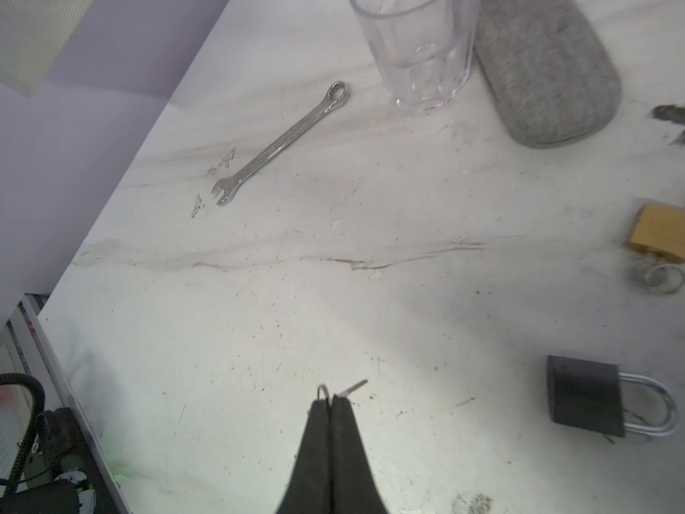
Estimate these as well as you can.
Is distance camera to the black padlock at (x=585, y=396) smaller than 0.12 m?
Answer:
Nope
Quick one: depth of the brass padlock at (x=665, y=231) in m?
Answer:
0.163 m
For the spot at pixel (x=313, y=74) and the spot at pixel (x=465, y=21), whose distance to the camera is larger?
Answer:
The spot at pixel (x=313, y=74)
distance from camera to the spot at pixel (x=517, y=148) in m?
Answer:
0.212 m
How far from the camera would you say the key at (x=355, y=386) is in m?
Answer:
0.207 m
which is deeper the spot at pixel (x=454, y=482) or the spot at pixel (x=56, y=167)
Answer:
The spot at pixel (x=56, y=167)
Which has more distance from the camera: the spot at pixel (x=259, y=435) or the spot at pixel (x=520, y=128)?
Answer:
The spot at pixel (x=259, y=435)
